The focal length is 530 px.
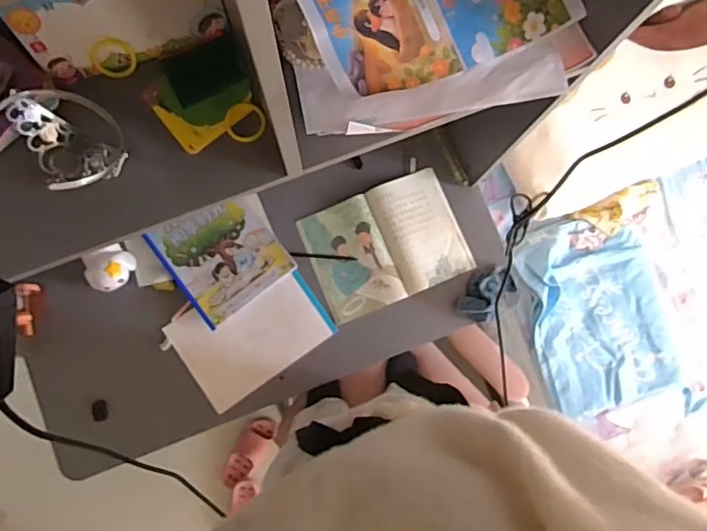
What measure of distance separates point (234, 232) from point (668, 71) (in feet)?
3.728

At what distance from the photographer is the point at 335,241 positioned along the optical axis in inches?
44.00

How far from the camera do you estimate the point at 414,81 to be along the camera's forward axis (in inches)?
22.44

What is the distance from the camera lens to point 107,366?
1.066m

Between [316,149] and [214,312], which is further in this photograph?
[214,312]

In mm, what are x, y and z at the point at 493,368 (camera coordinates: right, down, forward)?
(319, 234, 1216)

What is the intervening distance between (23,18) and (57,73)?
6.9 centimetres

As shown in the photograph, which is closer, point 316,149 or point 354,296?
point 316,149

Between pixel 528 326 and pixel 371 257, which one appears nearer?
pixel 371 257

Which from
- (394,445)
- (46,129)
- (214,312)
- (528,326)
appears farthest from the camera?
(528,326)

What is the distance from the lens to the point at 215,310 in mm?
1071

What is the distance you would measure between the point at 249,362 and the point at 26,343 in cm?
43.8

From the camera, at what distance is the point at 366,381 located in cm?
132.0

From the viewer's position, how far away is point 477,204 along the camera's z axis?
3.718ft

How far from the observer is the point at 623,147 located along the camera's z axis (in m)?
1.426

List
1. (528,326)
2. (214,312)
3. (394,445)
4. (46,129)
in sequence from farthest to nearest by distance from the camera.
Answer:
(528,326) > (214,312) > (46,129) > (394,445)

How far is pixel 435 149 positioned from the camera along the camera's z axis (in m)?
1.131

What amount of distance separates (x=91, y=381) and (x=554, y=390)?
3.506 ft

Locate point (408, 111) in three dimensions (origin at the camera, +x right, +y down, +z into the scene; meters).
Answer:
(0.060, -0.168, 0.582)

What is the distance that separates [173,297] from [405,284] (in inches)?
18.53

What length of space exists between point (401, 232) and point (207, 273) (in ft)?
1.336

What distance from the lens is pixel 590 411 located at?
1.350 metres

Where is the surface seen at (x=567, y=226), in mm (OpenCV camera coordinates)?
(563, -102, 1406)
